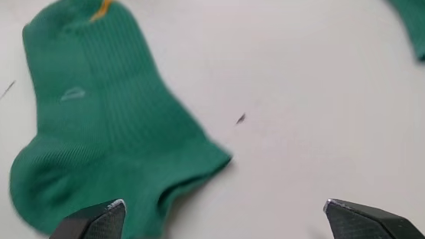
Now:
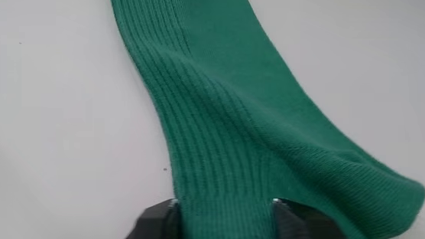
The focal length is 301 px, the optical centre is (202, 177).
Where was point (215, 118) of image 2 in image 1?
out of view
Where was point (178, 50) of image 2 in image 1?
out of view
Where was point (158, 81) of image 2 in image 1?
out of view
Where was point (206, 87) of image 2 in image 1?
out of view
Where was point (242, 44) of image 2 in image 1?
out of view
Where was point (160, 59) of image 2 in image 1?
out of view
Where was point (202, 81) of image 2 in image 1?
out of view
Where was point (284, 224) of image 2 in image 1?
on the gripper
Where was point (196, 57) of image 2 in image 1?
out of view
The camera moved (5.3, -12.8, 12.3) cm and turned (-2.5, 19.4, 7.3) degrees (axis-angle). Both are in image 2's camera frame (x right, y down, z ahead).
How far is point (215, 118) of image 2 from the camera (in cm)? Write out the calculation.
Same point in image 1: out of view, so can't triangulate
Estimated depth ≈ 11.1 cm
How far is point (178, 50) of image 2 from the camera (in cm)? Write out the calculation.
Same point in image 1: out of view, so can't triangulate
Estimated depth ≈ 13.3 cm
